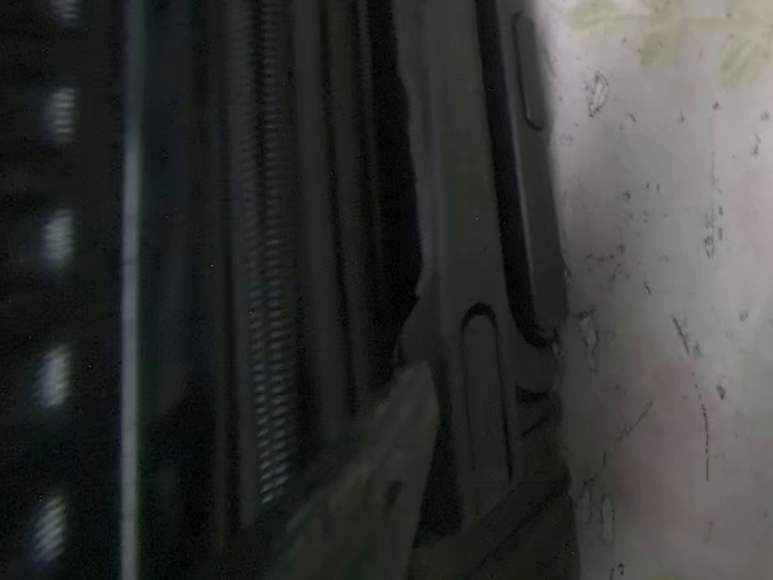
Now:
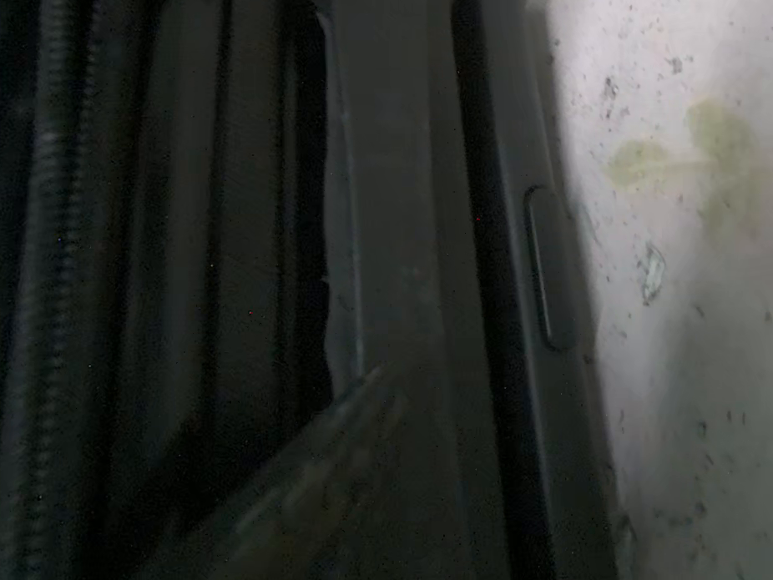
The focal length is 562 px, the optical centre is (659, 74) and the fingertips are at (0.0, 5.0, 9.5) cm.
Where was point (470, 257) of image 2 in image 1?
[474, 56]
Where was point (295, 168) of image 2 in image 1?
out of view
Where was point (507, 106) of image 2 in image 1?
out of view
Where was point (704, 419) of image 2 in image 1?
[628, 190]
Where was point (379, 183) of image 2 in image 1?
out of view
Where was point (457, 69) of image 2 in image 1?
out of view
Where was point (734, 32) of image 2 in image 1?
out of view
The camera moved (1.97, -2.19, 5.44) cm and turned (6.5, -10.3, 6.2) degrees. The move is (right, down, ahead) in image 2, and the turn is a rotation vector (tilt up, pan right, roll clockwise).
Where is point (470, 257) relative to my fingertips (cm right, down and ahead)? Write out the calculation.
Match in image 1: (474, 56)
Lens distortion: small, but non-square pixels can throw off triangulation
Depth ≈ 13.8 cm
Right of the camera ≈ -4.6 cm
Down from the camera ≈ 4.2 cm
From the fingertips = (right, down, depth) − fingertips = (-4.6, 4.2, 13.8) − (0.0, 5.0, 9.5) = (-4.6, -0.8, 4.3) cm
Would closing now pinch that exact spot? no
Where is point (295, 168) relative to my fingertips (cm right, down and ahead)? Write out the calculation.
Match in image 1: out of view, so can't triangulate
Depth ≈ 12.2 cm
Right of the camera = (x − centre x) × depth / focal length = (295 − 659) × 12.2 / 562 = -7.9 cm
Down from the camera = (y − centre y) × depth / focal length = (168 − 74) × 12.2 / 562 = 2.0 cm
From the fingertips = (right, down, depth) − fingertips = (-7.9, 2.0, 12.2) − (0.0, 5.0, 9.5) = (-7.9, -3.0, 2.7) cm
Would closing now pinch that exact spot? no
